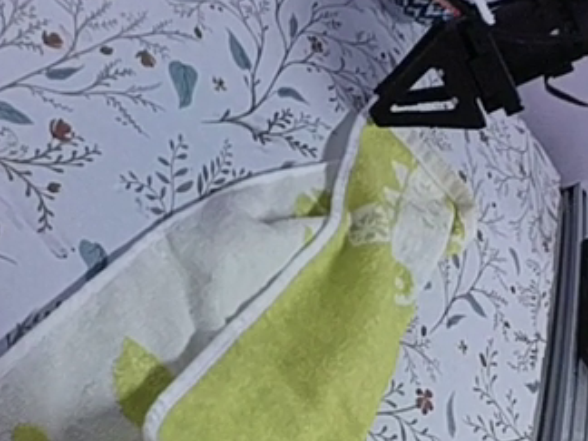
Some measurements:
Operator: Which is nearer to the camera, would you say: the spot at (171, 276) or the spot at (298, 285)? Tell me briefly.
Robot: The spot at (171, 276) is nearer.
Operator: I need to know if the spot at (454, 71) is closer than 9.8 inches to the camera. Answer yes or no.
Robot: No
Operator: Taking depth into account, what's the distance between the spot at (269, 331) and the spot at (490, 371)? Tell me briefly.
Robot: 8.6 inches or so.
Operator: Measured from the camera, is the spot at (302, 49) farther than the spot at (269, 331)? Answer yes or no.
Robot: Yes
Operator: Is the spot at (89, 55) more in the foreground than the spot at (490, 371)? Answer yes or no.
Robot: Yes
